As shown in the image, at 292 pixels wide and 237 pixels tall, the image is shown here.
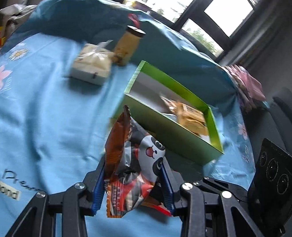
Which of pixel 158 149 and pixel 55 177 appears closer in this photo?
pixel 158 149

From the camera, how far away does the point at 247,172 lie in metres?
0.535

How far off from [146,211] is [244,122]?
2.844ft

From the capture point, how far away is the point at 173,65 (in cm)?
56.4

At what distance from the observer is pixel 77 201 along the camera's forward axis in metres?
0.057

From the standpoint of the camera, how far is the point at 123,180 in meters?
0.083

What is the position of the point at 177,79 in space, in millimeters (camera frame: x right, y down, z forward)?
(146, -176, 584)

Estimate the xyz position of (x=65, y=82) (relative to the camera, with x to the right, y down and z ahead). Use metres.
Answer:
(-0.174, -0.082, 0.252)

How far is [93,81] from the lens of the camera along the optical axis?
29.6cm

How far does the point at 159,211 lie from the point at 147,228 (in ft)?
0.125

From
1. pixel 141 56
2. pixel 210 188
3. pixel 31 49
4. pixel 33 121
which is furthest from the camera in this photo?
pixel 141 56

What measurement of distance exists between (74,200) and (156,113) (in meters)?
0.198

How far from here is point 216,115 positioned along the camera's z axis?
628 mm

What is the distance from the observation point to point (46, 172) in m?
0.133

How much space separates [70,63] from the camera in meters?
0.294

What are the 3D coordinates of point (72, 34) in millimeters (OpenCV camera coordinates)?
(-275, -337, 394)

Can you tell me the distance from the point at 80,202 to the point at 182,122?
26.2 centimetres

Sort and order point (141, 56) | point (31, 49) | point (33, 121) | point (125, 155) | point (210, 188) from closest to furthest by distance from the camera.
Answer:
point (125, 155) < point (210, 188) < point (33, 121) < point (31, 49) < point (141, 56)

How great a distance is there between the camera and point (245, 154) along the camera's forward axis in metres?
0.601

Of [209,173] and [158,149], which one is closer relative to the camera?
[158,149]

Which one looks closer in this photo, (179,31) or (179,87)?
(179,87)

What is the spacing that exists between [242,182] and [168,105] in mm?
492

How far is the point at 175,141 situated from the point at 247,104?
30.94 inches
